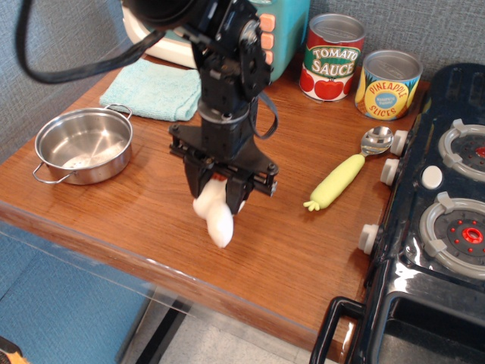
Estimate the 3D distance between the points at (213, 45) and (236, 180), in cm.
13.1
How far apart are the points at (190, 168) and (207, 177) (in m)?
0.032
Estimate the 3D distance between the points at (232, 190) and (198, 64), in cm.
11.2
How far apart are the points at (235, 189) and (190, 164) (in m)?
0.045
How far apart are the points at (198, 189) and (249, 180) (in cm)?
6.0
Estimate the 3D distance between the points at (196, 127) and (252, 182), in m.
0.068
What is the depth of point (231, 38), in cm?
27.6
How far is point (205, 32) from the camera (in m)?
0.266
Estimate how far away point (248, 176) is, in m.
0.381
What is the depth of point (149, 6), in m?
0.221
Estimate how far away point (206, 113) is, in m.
0.341
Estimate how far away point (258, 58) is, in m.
0.314
